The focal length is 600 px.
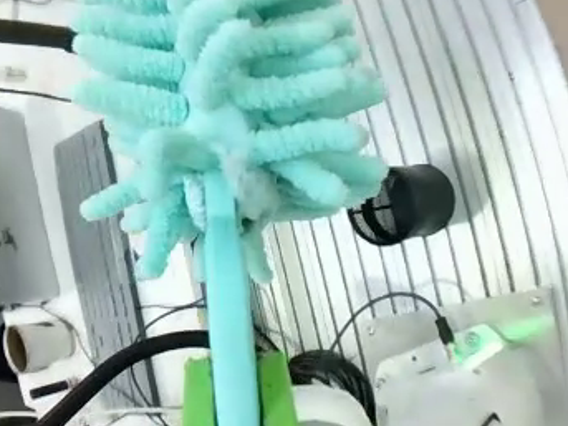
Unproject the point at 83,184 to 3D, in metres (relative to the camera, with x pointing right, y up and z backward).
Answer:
(-0.307, 0.044, -0.878)

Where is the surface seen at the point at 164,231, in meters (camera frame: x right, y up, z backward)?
(-0.035, -0.005, -0.171)

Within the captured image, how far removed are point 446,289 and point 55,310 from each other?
2.216ft

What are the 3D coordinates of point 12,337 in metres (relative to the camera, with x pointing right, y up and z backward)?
(-0.464, -0.216, -0.934)

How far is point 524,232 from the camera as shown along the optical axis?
23.68 inches

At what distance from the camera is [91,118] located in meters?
0.873

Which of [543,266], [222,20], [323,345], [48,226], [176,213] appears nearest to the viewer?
[222,20]

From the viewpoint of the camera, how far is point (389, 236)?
599 mm

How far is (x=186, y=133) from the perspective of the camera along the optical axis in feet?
0.513

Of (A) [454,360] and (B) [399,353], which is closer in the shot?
(A) [454,360]

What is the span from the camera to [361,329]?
2.374ft

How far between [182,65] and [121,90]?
2.0cm

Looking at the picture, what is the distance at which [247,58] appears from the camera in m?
0.155

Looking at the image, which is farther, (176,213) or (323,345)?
(323,345)

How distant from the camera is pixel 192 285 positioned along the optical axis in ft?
2.508

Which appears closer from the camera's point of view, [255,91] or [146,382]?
[255,91]

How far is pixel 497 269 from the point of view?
24.47 inches

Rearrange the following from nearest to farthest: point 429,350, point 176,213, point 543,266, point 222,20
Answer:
point 222,20
point 176,213
point 543,266
point 429,350

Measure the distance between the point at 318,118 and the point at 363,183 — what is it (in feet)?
0.083

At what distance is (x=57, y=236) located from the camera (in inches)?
37.62

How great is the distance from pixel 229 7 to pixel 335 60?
0.106 ft

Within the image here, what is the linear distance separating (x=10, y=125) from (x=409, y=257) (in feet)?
2.326

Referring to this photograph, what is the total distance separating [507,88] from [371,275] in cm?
27.7
